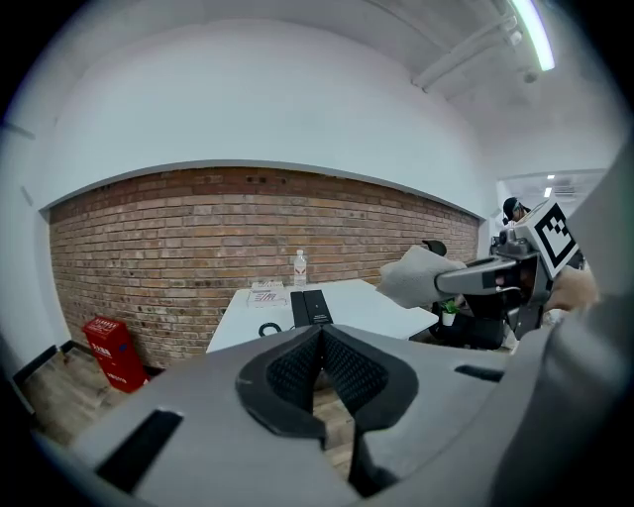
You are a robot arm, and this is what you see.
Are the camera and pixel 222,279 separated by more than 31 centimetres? yes
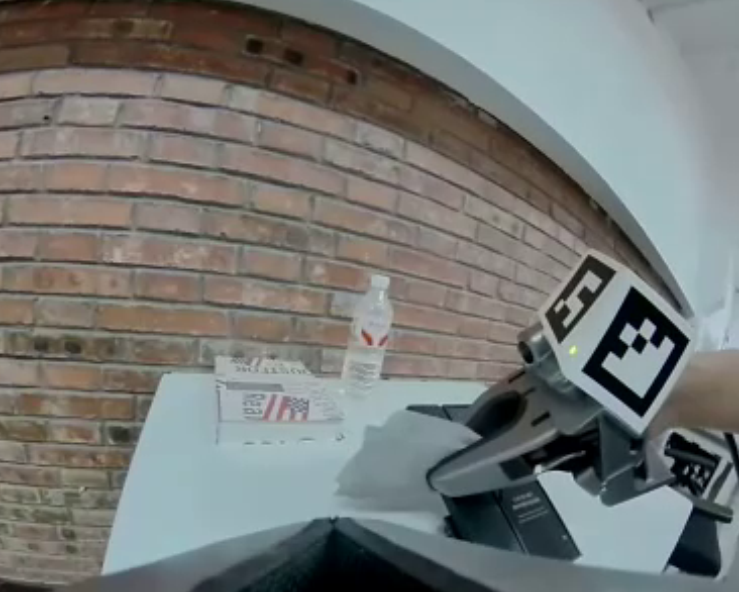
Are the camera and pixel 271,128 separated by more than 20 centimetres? yes
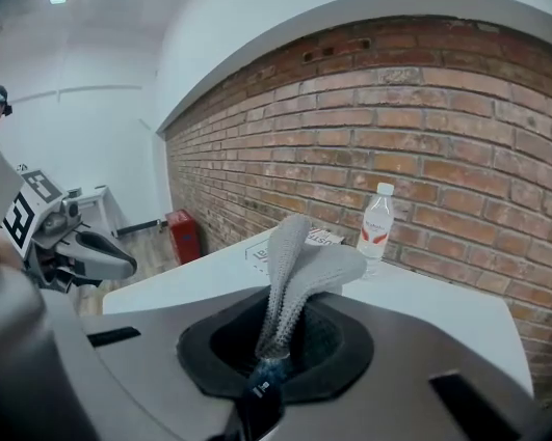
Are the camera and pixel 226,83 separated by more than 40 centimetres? yes
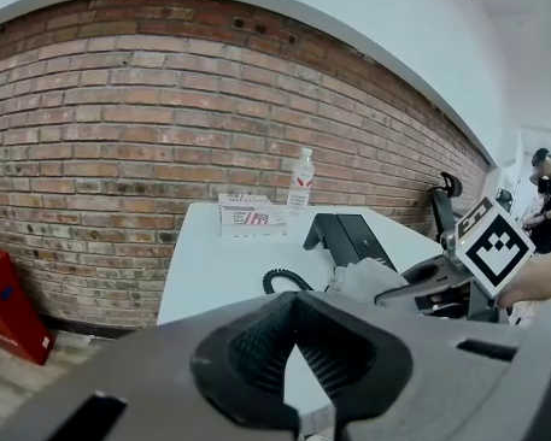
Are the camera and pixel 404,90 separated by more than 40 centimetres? yes
